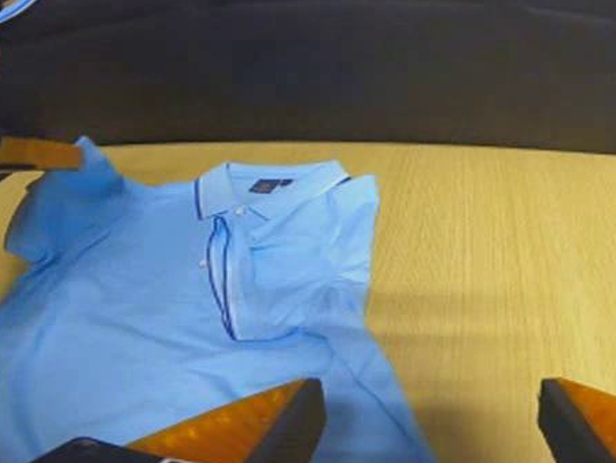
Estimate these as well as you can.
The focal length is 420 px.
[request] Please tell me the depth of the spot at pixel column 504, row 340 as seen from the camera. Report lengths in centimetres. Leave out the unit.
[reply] 25.7
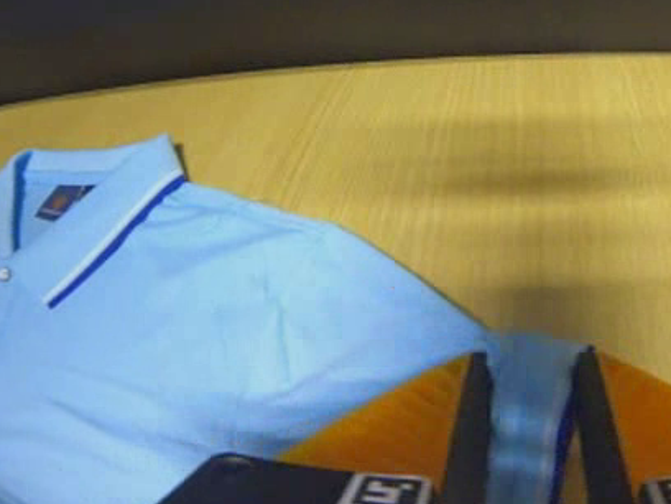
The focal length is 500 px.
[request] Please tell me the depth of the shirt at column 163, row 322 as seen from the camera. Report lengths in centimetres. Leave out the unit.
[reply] 20.0
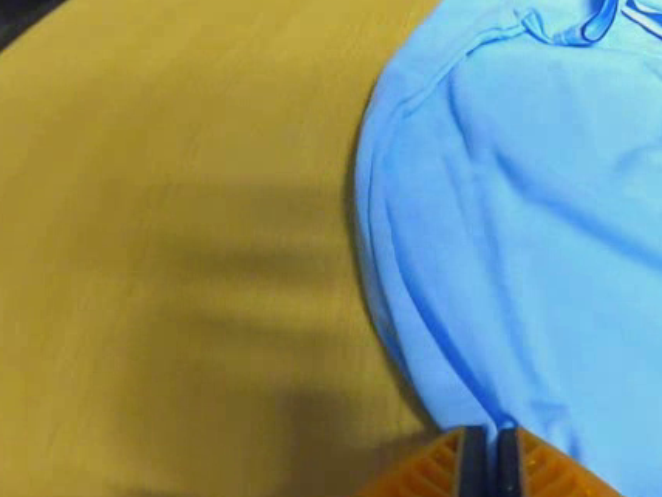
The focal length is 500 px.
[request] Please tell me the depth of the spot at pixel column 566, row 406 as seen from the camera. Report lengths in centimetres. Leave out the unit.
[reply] 13.7
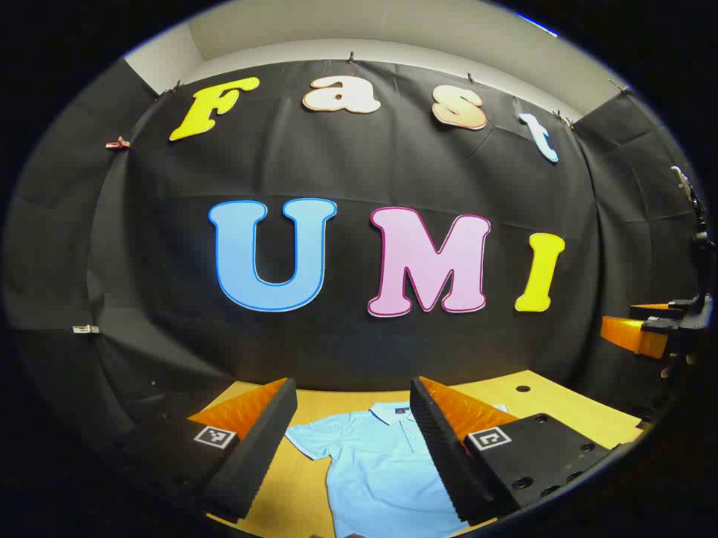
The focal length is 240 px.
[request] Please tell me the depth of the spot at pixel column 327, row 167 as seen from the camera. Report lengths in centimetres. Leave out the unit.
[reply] 57.4
